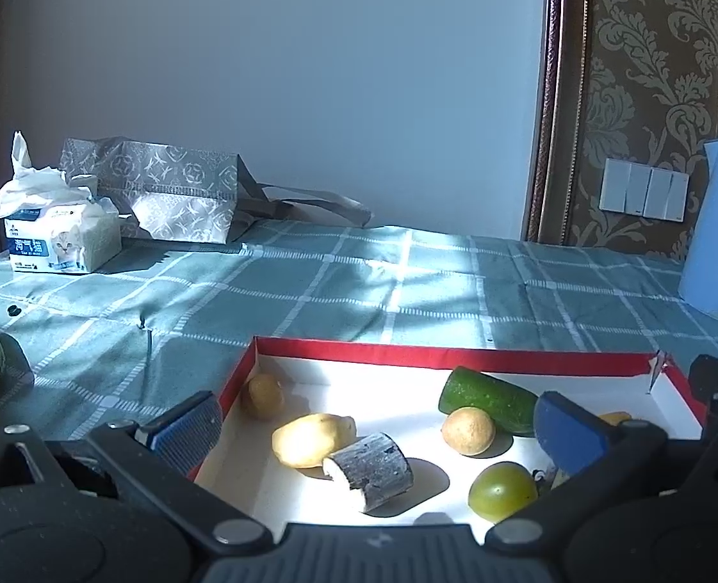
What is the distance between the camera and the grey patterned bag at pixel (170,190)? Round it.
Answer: 59 centimetres
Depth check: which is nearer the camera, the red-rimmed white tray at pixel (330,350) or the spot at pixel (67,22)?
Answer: the red-rimmed white tray at pixel (330,350)
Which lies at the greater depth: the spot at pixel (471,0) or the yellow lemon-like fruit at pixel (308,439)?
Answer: the spot at pixel (471,0)
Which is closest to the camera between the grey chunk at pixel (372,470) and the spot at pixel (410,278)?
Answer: the grey chunk at pixel (372,470)
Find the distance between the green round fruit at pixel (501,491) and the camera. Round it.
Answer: 21 centimetres
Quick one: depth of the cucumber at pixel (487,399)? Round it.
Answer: 28 centimetres
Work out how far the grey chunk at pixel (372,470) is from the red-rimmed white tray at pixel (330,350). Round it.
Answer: 13 centimetres
